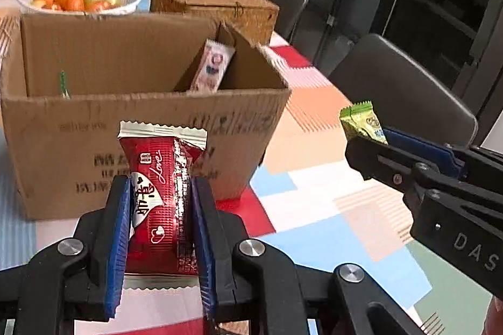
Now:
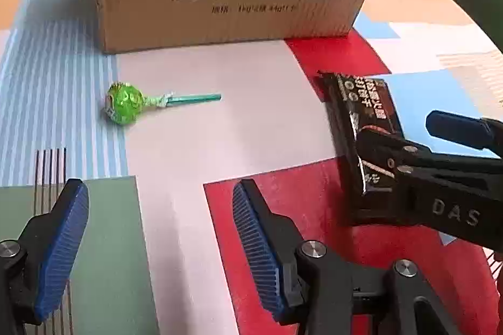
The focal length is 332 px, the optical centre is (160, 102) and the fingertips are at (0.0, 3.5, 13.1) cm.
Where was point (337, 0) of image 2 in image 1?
[226, 177]
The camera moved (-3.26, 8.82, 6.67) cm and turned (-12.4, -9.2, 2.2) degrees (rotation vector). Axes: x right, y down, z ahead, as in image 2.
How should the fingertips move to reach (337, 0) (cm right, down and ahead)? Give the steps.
Same point in image 1: (226, 177)
Lens distortion: too large to triangulate
Depth ≈ 23.7 cm
Right of the camera ≈ 14.7 cm
Down from the camera ≈ -8.5 cm
From the fingertips = (right, down, depth) − fingertips = (14.7, -8.5, 23.7) − (0.0, 3.5, 13.1) = (14.7, -12.0, 10.6) cm
Between the fingers? no
